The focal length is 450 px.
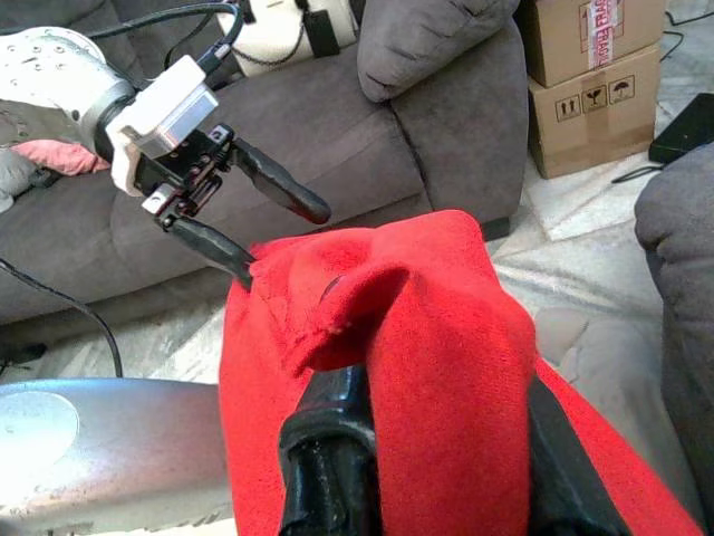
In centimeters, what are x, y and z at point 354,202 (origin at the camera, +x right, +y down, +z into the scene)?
(-0.4, -11.7, 89.9)

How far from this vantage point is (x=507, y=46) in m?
0.689

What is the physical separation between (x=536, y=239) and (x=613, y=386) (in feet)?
1.519

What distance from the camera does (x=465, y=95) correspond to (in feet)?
2.459

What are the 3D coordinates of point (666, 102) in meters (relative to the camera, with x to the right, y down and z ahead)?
(0.707, -0.362, 1.018)

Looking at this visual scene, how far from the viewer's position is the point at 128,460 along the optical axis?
0.862ft

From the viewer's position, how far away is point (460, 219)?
0.100 metres

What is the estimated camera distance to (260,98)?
3.167 feet

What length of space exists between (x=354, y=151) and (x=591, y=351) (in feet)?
1.657

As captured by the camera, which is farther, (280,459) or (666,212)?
(666,212)

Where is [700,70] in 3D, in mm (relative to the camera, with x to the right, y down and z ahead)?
(798, -441, 1042)

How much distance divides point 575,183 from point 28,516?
41.79 inches

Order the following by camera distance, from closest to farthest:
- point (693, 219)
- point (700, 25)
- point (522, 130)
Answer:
1. point (693, 219)
2. point (522, 130)
3. point (700, 25)

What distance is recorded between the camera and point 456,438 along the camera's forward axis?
55 millimetres

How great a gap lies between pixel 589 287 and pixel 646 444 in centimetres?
38.8

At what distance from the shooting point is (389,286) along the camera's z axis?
0.064 meters

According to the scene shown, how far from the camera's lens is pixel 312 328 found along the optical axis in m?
0.062

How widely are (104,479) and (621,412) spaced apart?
0.536 m

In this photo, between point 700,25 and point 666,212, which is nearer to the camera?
point 666,212

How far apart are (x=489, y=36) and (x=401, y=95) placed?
0.537ft

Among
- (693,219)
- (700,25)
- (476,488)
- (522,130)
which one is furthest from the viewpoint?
(700,25)

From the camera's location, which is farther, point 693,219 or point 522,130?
point 522,130

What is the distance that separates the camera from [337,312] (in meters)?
0.061
